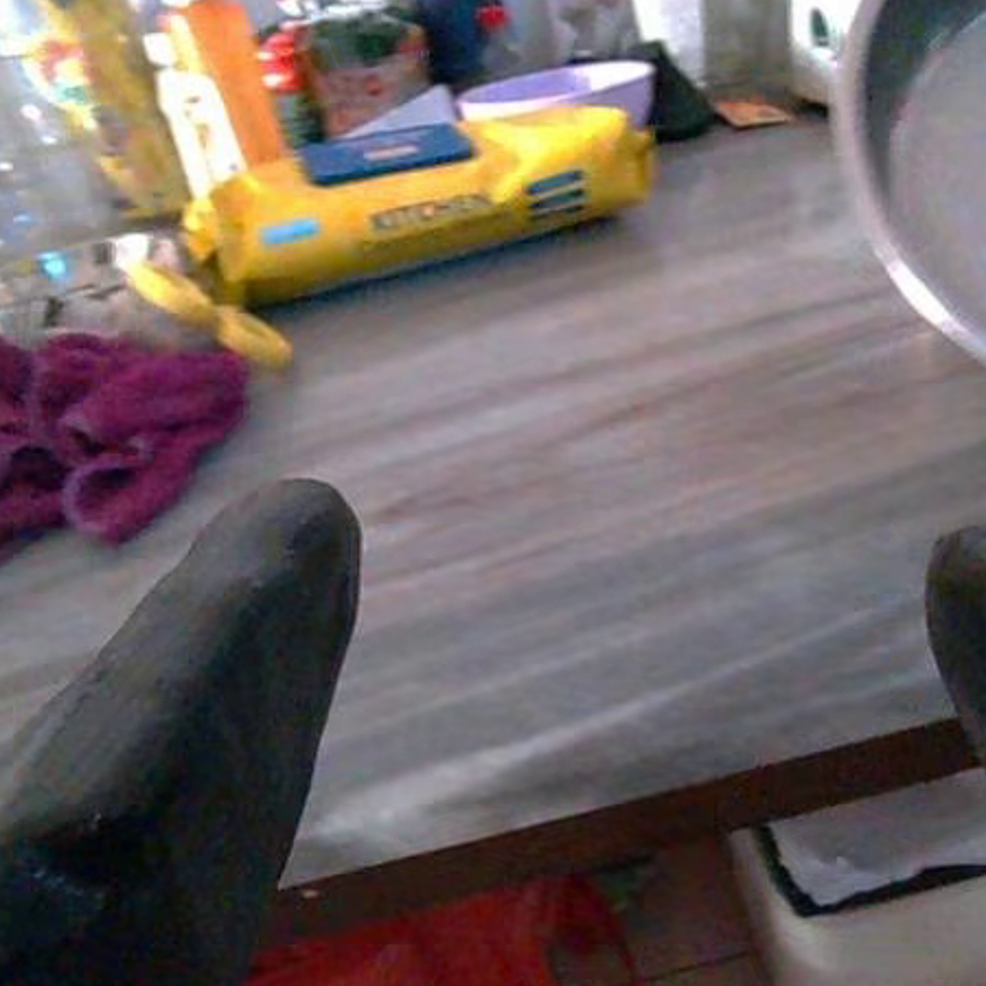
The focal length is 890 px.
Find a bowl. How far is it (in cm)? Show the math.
Pixel: (614, 84)
Opposite edges: (463, 95), (651, 95)
Span in the image = 651 - 463 = 188 px
Real span: about 13.4 cm
Distance from the camera = focal length * real span / span in the image = 890 * 13.4 / 188 = 63.4 cm
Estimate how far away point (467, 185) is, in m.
0.458
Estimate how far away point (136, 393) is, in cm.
31.2
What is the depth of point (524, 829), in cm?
19.1
